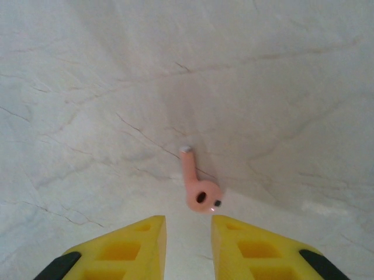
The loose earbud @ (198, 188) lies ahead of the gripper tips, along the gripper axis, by 2.0 centimeters.
